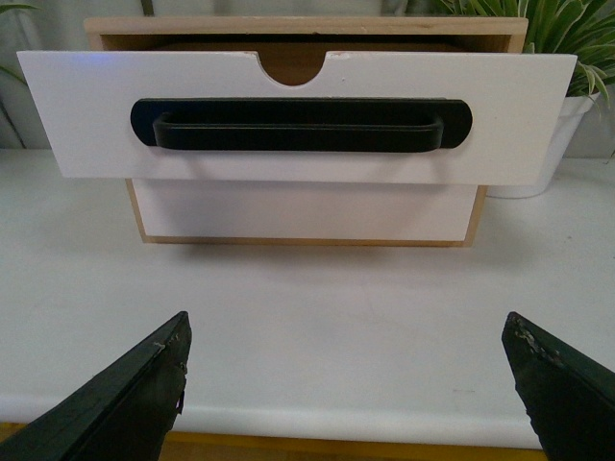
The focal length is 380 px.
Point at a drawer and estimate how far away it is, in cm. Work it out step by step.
Location: (86, 93)
Edge pixels: (39, 111), (555, 120)
Apparent size = sqrt((555 - 39)**2 + (120 - 111)**2) = 516 px
True size ~ 31.6 cm
Depth = focal length * true size / apparent size = 380 * 31.6 / 516 = 23.3 cm
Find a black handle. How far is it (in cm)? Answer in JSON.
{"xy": [195, 125], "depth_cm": 20.9}
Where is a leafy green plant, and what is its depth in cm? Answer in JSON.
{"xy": [578, 28], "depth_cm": 40.1}
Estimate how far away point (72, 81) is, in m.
0.227
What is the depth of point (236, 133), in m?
0.208
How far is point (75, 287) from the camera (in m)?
0.347
